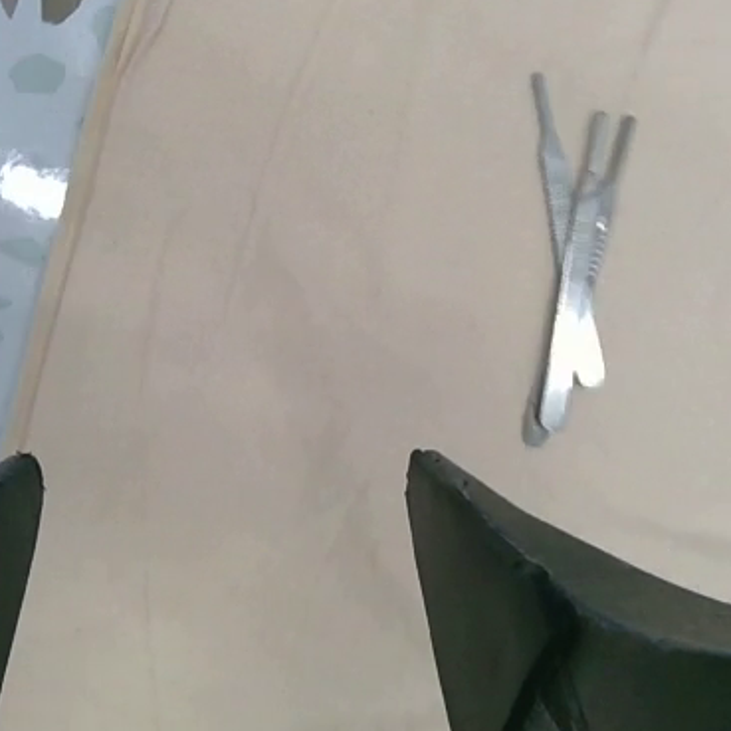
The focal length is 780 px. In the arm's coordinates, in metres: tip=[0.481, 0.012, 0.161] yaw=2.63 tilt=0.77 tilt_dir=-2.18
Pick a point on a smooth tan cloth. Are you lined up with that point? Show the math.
Smooth tan cloth: pixel (294, 254)
Spot straight below the gripper: (201, 371)
Offset right in the image ≈ 0.035 m
Offset up in the image ≈ 0.045 m
Image right, in the arm's axes = (cos(yaw), sin(yaw)) = (cos(2.63), sin(2.63)) = (-0.872, 0.490)
Image up, in the arm's axes = (-sin(yaw), cos(yaw)) = (-0.490, -0.872)
Move = offset right · image right + offset up · image up = 0.035 · (-0.872, 0.490) + 0.045 · (-0.490, -0.872) = (-0.053, -0.022) m
Goal = tip + move = (0.481, 0.012) + (-0.053, -0.022) = (0.428, -0.010) m
Distance to move = √((-0.053)² + (-0.022)²) = 0.057 m
Lined up (within 0.02 m)? 0.057 ≥ 0.02, so no
